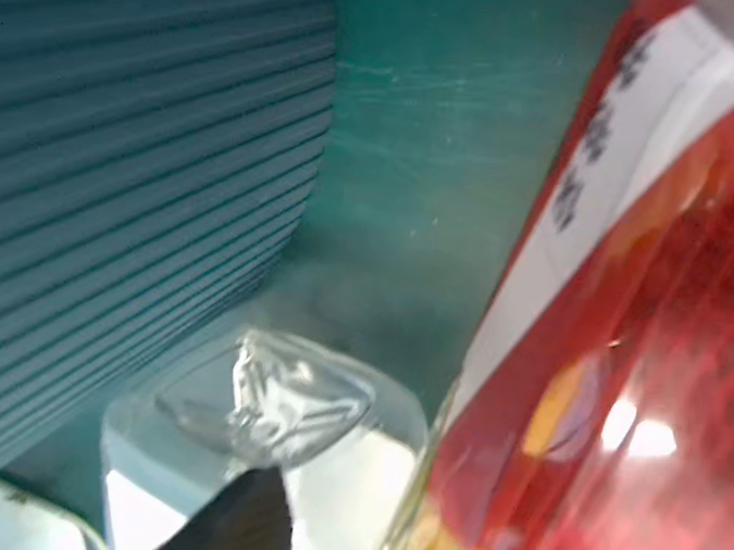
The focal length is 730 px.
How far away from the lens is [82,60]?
12.5 centimetres

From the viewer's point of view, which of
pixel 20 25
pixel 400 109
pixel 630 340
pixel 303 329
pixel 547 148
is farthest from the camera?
pixel 303 329

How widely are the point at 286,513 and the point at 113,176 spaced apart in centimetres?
5.9

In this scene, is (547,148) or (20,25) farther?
(547,148)

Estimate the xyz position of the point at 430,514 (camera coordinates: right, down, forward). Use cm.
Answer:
(1.0, 2.9, 11.0)

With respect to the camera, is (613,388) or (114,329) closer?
(613,388)

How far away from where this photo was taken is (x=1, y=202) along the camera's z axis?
0.415 ft

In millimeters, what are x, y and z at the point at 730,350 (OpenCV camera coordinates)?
(35, 8, 68)

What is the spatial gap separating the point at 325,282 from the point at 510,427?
113 millimetres

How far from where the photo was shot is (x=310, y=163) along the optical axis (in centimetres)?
18.4

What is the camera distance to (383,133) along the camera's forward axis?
0.563 ft

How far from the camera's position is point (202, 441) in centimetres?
18.2

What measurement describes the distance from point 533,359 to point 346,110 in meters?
0.101

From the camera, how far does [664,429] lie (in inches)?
2.98

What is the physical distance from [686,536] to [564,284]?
0.028 meters

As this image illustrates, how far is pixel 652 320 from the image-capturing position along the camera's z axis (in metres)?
0.073

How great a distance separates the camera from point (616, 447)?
8.0 cm

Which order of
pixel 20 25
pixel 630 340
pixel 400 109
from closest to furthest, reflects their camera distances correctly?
pixel 630 340 < pixel 20 25 < pixel 400 109

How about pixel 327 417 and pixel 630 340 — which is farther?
pixel 327 417

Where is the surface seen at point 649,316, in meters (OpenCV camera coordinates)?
(0.028, 0.005, 0.073)

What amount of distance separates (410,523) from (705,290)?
63mm

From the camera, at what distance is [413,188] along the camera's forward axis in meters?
0.172
